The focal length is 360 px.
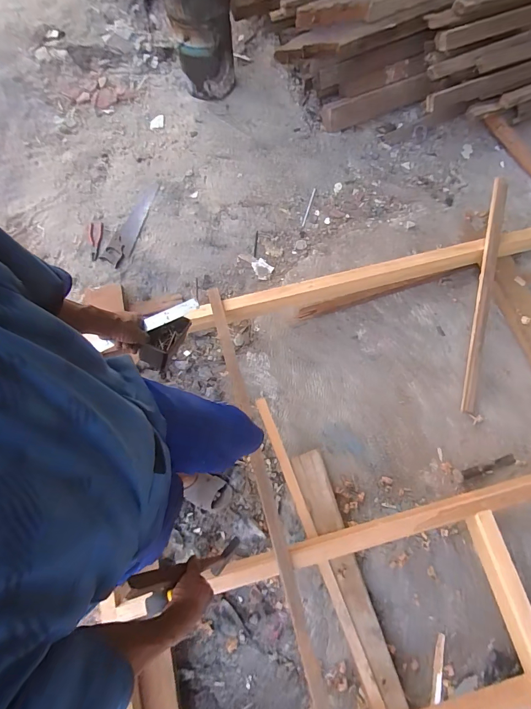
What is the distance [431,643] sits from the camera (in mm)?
1177

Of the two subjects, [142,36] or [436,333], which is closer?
[436,333]

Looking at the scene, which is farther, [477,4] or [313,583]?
[477,4]

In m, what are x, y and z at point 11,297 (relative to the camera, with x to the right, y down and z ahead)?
(-0.199, -0.045, 0.280)

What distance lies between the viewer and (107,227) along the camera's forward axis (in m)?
1.53

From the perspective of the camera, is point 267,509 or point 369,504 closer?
point 267,509

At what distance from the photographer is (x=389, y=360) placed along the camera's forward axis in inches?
57.83

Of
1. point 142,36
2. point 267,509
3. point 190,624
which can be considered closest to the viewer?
point 190,624

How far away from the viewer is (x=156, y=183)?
5.263ft

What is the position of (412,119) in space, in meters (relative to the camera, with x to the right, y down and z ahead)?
(0.748, -1.190, 1.815)

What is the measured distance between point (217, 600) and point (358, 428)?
781mm

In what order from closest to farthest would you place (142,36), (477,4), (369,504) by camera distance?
(369,504) < (477,4) < (142,36)

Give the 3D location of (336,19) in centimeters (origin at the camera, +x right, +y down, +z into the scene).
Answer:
(27.8, -131.7, 140.5)

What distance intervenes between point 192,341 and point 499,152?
181.1 centimetres

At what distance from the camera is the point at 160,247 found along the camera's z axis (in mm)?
1549

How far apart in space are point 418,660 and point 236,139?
7.042ft

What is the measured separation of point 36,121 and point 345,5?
1.38 meters

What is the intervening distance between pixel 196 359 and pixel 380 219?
107.3cm

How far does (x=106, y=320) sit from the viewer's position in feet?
2.23

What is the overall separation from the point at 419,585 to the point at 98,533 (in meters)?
1.30

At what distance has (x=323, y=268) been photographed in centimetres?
159.0

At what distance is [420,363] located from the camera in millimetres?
1460

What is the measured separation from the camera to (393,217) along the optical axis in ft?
5.49
